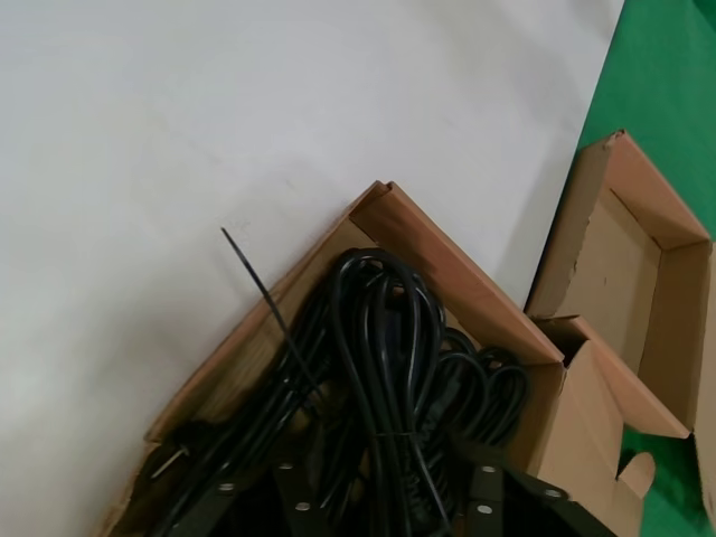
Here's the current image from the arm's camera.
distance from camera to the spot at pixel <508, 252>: 38.4 cm.
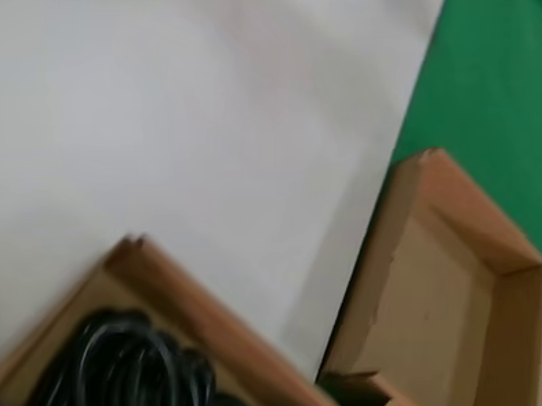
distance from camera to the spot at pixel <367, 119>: 53.6 cm.
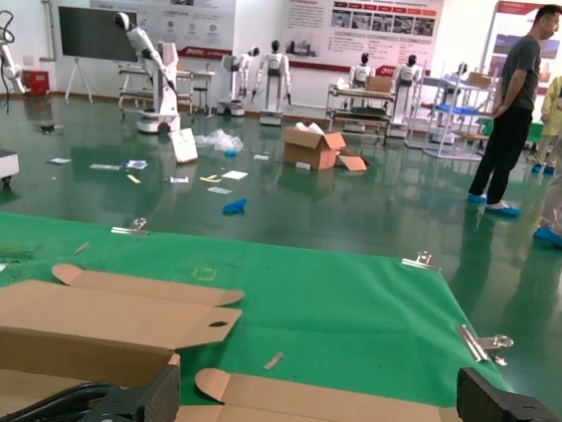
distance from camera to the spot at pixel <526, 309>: 202.1 cm.
